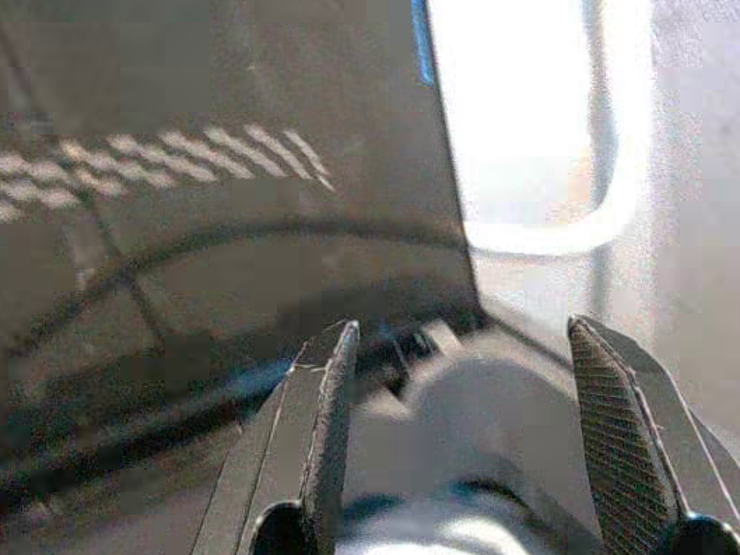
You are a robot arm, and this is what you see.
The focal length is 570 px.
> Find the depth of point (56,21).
approx. 25.0 cm
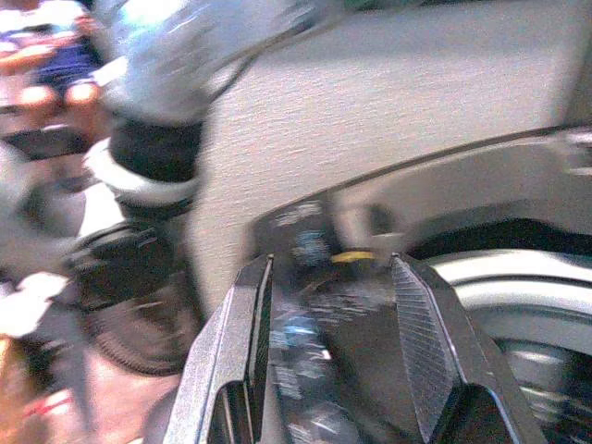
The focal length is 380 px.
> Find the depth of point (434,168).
approx. 44.1 cm
